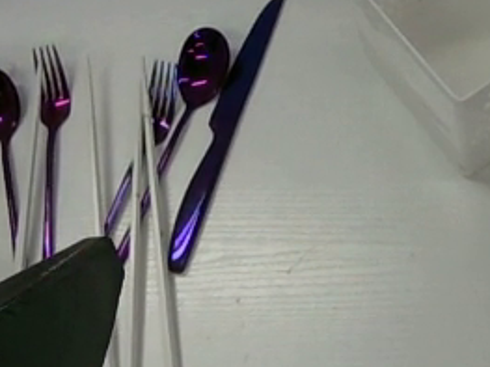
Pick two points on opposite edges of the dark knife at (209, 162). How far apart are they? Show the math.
Physical size ≈ 20.0 cm
Opposite edges: (171, 267), (268, 3)
Size in pixels = √((268 - 171)² + (267 - 3)²) = 281 px
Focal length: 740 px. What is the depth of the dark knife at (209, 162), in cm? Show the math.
Distance = focal length · physical size / size in pixels = 740 · 20.0 / 281 = 52.7 cm
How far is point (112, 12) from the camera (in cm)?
56.0
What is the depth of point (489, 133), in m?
0.389
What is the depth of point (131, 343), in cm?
44.5
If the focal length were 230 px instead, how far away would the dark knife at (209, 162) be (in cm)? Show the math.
Distance = focal length · physical size / size in pixels = 230 · 20.0 / 281 = 16.4 cm
